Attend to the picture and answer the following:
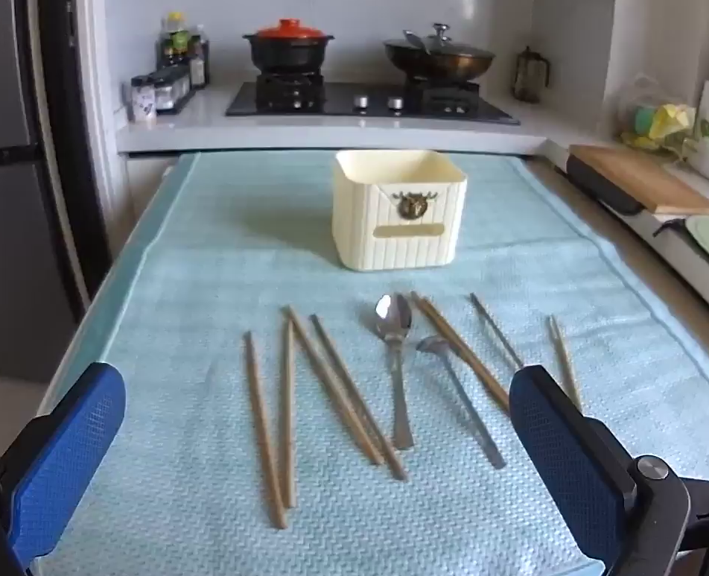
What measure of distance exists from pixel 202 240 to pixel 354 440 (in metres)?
0.396

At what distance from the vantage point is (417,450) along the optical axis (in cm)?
38.2

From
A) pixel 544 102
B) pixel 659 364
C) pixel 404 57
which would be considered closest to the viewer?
pixel 659 364

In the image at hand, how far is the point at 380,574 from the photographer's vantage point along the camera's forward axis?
0.284 meters

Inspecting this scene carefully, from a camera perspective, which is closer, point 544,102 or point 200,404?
point 200,404

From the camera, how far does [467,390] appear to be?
0.438 metres

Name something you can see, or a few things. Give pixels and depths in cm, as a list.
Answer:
- smaller spoon [474,412]: 40.8 cm
- cream ribbed box [397,210]: 56.2 cm
- light blue towel [199,266]: 58.8 cm
- large spoon [395,363]: 47.1 cm

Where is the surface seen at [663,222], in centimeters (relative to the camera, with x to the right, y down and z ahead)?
(53.0, -9.4, 64.9)

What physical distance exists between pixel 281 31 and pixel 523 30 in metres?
0.900

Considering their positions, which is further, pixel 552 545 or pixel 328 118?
pixel 328 118

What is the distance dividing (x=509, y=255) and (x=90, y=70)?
0.863 m

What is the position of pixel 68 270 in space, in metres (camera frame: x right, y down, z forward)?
(-0.721, -0.029, 1.008)

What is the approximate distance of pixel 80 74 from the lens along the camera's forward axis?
742 mm

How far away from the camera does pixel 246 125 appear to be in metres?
0.944

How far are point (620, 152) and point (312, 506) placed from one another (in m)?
1.000

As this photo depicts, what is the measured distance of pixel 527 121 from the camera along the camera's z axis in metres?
1.137

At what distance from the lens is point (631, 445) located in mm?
377

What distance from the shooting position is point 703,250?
0.568 meters
